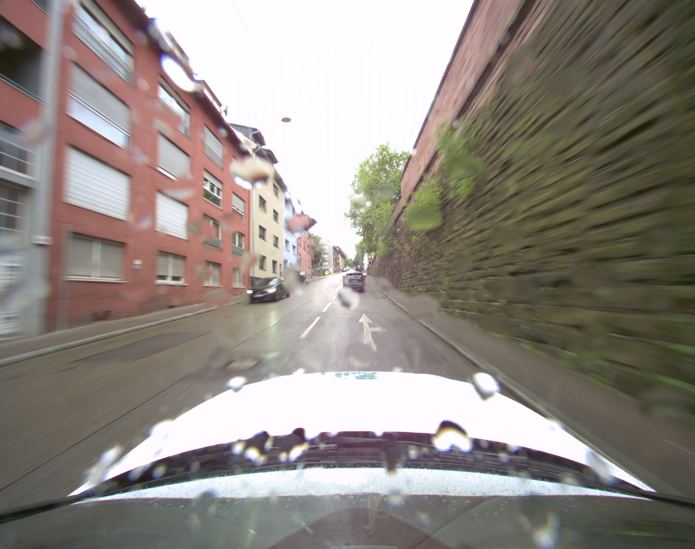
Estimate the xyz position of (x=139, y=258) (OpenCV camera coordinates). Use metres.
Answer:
(-8.69, -0.58, 10.60)

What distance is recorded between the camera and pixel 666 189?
9.62 ft

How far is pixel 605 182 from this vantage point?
11.7ft

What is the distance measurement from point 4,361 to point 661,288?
10.6m

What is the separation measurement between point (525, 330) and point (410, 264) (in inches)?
453

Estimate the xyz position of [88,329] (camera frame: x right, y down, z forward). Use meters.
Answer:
(-8.03, 1.70, 7.91)

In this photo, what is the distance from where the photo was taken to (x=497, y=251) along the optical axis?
6352 mm

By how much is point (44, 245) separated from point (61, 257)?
582 millimetres

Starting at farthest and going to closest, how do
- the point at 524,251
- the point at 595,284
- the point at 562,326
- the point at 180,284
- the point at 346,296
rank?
1. the point at 346,296
2. the point at 180,284
3. the point at 524,251
4. the point at 562,326
5. the point at 595,284

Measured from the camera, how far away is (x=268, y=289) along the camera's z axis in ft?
50.1

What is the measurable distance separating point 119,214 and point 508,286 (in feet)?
43.5

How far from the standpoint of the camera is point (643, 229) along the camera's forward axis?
3024 millimetres

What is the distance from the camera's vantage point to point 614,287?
10.6 feet

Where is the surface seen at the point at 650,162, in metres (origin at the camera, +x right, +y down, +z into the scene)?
(3.51, -1.29, 3.07)

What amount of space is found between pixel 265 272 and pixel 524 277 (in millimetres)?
22850

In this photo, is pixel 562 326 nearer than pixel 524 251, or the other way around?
pixel 562 326

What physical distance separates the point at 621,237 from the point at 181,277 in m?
15.9

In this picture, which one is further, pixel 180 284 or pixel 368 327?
pixel 180 284

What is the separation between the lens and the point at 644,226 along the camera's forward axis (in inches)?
118

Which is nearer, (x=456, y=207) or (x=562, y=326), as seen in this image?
(x=562, y=326)

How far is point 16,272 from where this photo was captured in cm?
694

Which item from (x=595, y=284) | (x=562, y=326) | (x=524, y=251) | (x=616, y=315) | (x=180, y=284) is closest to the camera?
(x=616, y=315)

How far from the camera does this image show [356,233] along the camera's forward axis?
51798mm
